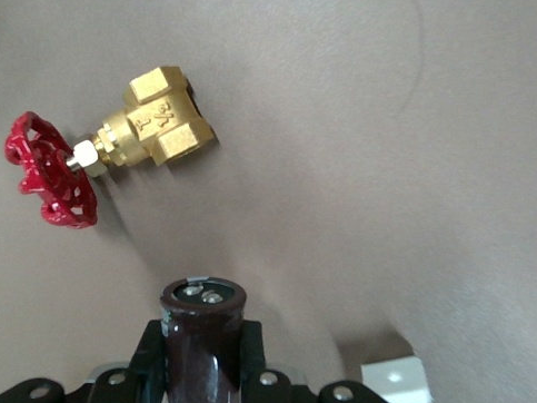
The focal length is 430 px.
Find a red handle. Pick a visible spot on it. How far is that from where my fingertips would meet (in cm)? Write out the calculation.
Where the fingertips would meet: at (203, 361), depth ≈ 16.4 cm
Red handle: at (35, 146), depth ≈ 17.0 cm
Ahead = object depth - fingertip depth = 17.0 - 16.4 = 0.6 cm
Right of the fingertips ≈ -6.7 cm
Down from the fingertips ≈ -8.3 cm
Distance = √(ahead² + right² + down²) = √(0.6² + (-6.7)² + (-8.3)²) = 10.7 cm
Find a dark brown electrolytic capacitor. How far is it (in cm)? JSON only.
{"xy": [202, 307], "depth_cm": 14.2}
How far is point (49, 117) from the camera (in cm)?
20.3
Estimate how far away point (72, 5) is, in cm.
19.2
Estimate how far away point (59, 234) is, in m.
0.213
